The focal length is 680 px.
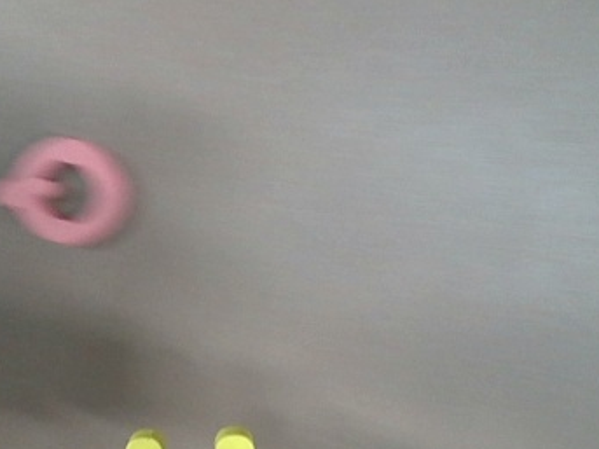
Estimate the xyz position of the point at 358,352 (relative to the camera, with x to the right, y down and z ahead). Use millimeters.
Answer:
(19, 42, 223)

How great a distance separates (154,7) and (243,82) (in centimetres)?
3.5

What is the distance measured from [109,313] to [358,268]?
3.23 inches

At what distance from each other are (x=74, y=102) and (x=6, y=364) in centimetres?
8.8

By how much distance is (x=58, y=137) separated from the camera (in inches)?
8.14

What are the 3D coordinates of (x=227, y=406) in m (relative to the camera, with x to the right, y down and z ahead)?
(-0.024, 0.060, 0.221)

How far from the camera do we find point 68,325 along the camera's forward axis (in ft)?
0.699

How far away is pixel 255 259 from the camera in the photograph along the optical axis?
0.217 meters

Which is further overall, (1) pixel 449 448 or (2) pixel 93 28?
(1) pixel 449 448

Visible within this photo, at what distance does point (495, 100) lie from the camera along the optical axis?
21.9cm

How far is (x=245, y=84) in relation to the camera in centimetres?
21.1

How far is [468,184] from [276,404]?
0.095m

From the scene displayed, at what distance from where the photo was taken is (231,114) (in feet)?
0.694

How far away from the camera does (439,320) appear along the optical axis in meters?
0.225

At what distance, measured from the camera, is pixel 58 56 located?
204 mm

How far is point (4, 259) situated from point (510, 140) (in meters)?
0.166

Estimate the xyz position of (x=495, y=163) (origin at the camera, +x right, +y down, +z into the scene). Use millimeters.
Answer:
(61, -19, 221)

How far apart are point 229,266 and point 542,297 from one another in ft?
0.336

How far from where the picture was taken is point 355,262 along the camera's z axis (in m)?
0.220
